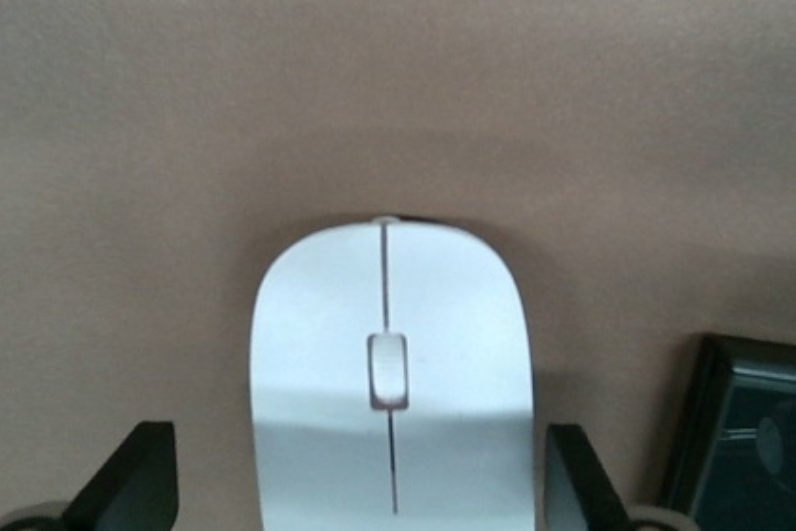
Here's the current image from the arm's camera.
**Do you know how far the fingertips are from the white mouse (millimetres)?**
33

